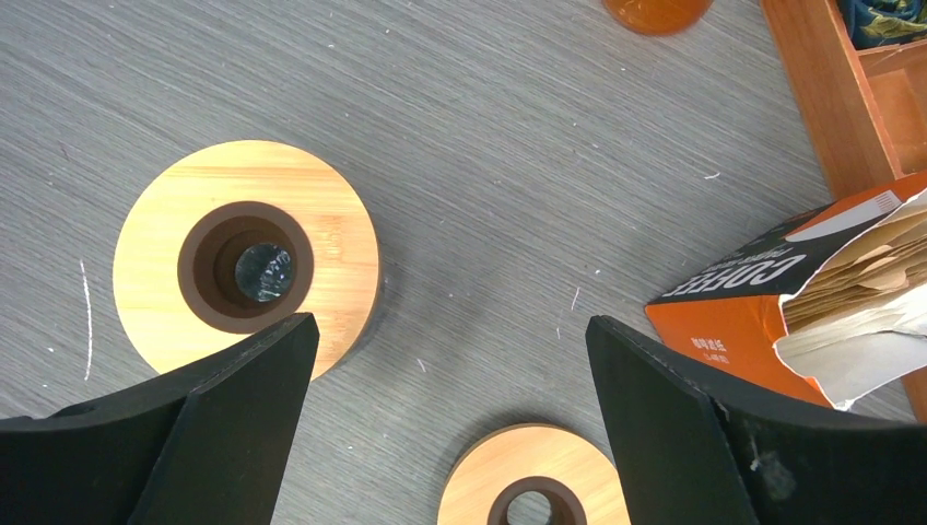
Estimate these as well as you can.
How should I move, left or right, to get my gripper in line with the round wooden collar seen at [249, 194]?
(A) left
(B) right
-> (A)
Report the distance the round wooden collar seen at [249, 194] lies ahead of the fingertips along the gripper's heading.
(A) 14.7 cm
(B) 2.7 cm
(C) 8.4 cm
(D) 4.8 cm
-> (C)
